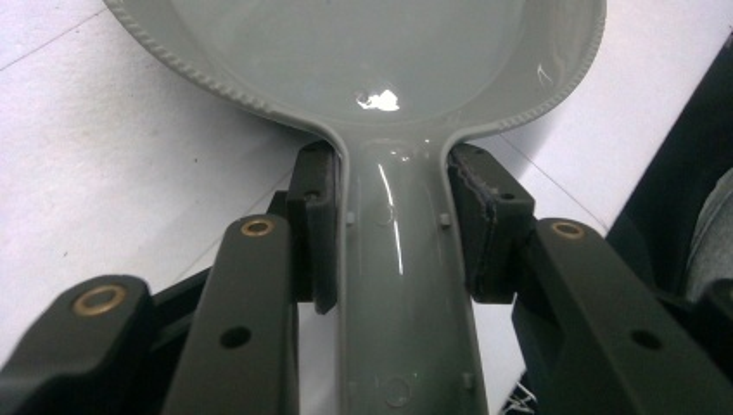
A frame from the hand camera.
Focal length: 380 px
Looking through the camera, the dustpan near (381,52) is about 13 centimetres away.
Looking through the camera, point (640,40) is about 18 centimetres away.
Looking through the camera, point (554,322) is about 7 centimetres away.
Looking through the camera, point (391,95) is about 13 centimetres away.
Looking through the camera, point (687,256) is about 23 centimetres away.
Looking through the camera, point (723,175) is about 25 centimetres away.
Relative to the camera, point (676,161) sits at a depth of 25 centimetres.
